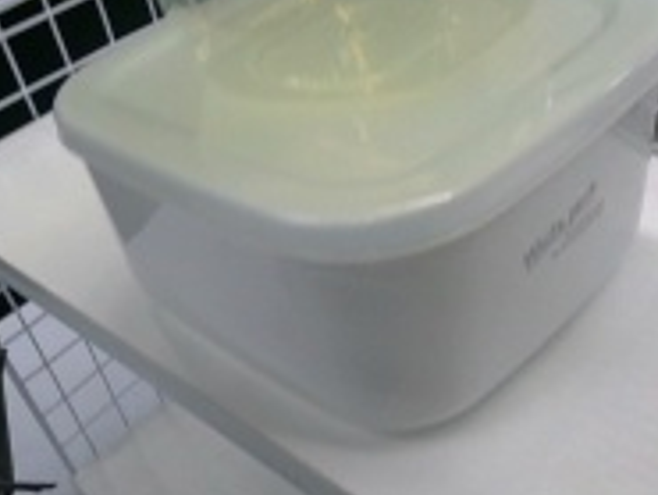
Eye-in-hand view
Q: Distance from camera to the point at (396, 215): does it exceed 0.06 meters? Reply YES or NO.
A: YES.
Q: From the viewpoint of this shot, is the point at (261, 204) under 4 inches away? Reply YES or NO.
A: NO.
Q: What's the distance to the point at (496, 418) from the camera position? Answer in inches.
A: Roughly 6.7 inches.
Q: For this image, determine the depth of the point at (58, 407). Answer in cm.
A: Roughly 48.2 centimeters.
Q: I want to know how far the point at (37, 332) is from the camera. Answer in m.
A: Roughly 0.546 meters.
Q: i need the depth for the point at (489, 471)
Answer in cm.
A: Roughly 15.9 centimeters.
